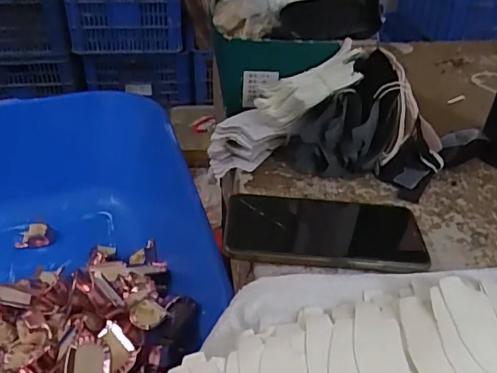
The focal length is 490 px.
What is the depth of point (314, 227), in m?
0.407
